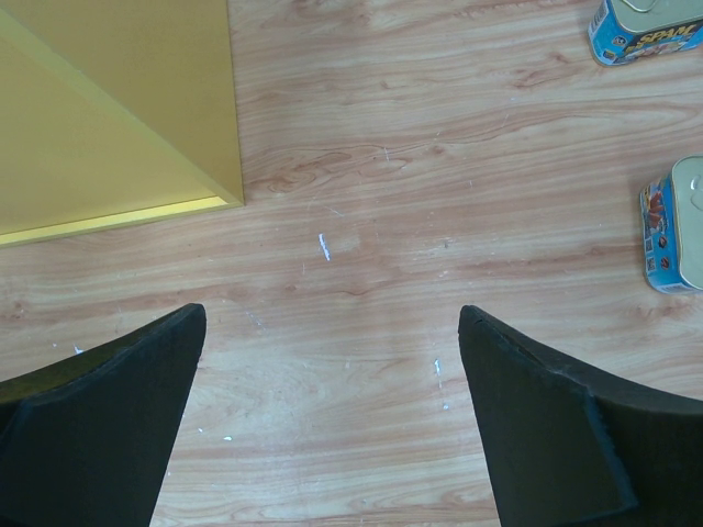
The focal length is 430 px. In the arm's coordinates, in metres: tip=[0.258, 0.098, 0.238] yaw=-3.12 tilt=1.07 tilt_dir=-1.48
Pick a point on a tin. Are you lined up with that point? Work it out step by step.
Tin: pixel (672, 200)
Spot straight below the gripper: (376, 335)
Gap right in the picture ≈ 0.223 m
Gap up in the picture ≈ 0.096 m
Picture right, in the arm's axes = (cos(yaw), sin(yaw)) = (cos(-3.12), sin(-3.12)) = (-1.000, -0.022)
Picture up, in the arm's axes = (-sin(yaw), cos(yaw)) = (0.022, -1.000)
Move = gap right * picture right + gap up * picture up = 0.223 * (-1.000, -0.022) + 0.096 * (0.022, -1.000) = (-0.221, -0.101) m
Goal = tip + move = (0.258, 0.098) + (-0.221, -0.101) = (0.037, -0.003) m
Length of the move = sqrt((-0.221)^2 + (-0.101)^2) = 0.243 m
Lined up (within 0.02 m)? 0.243 >= 0.02, so no
